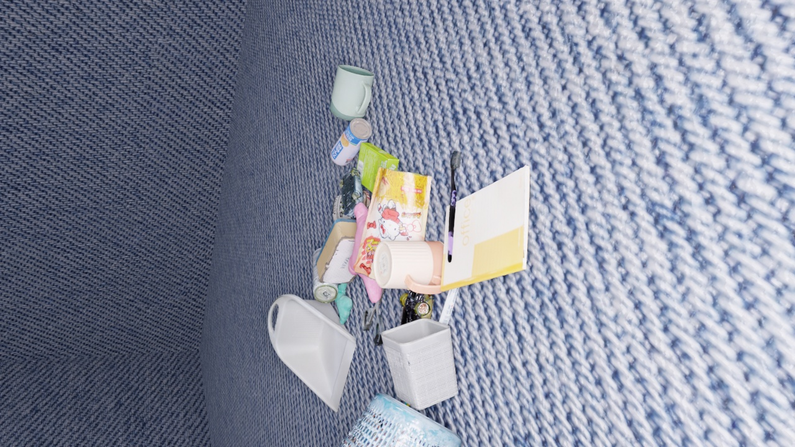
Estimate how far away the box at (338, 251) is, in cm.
125.7
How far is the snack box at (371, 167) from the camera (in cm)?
119.7
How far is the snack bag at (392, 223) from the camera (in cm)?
103.5
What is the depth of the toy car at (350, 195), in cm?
122.1
